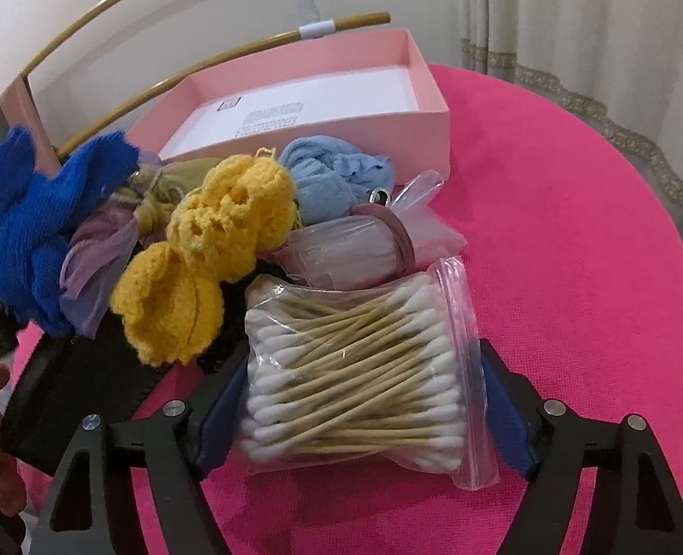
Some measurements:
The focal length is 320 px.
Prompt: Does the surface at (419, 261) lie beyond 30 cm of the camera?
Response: no

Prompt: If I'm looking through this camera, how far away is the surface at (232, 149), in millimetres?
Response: 164 mm

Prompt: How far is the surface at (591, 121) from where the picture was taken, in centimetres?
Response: 72.7 cm

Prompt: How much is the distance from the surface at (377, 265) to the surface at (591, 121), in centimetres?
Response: 114.8 cm

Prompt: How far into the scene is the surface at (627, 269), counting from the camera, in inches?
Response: 4.9 in

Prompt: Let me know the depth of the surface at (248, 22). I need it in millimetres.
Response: 1052 mm

